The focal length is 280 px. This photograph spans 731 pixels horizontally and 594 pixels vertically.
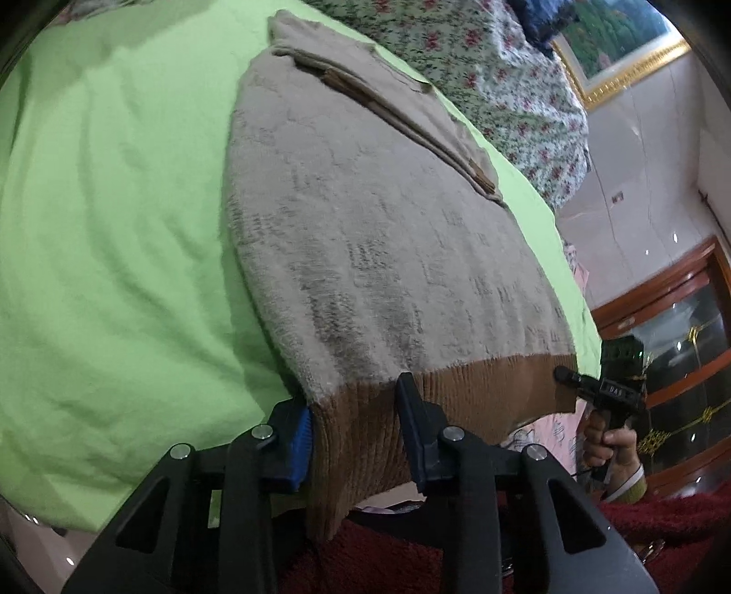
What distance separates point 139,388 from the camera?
0.250 ft

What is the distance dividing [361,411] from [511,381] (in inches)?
5.91

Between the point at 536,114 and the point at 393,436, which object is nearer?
the point at 393,436

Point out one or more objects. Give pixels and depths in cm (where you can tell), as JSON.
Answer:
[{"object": "beige knitted sweater", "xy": [365, 238], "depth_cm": 17.0}, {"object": "green bedsheet", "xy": [114, 229]}]

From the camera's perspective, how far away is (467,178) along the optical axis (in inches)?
15.55

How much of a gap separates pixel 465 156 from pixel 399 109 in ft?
0.547

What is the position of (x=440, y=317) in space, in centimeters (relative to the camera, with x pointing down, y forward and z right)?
(0.9, 17.8, 5.0)

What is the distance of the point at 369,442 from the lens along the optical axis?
0.382 ft

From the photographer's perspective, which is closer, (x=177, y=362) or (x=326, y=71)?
(x=177, y=362)

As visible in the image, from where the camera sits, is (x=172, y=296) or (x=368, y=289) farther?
(x=368, y=289)

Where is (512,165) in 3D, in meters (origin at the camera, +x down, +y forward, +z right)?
(-0.473, 0.785, 0.511)

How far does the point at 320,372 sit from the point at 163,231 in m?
0.094

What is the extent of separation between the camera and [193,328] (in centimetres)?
9.9

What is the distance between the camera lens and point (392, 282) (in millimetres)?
165

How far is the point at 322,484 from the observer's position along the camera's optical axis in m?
0.096

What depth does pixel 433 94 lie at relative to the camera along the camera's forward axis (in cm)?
45.7

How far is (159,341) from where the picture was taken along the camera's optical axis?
0.291 ft

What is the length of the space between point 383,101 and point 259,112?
0.187 m
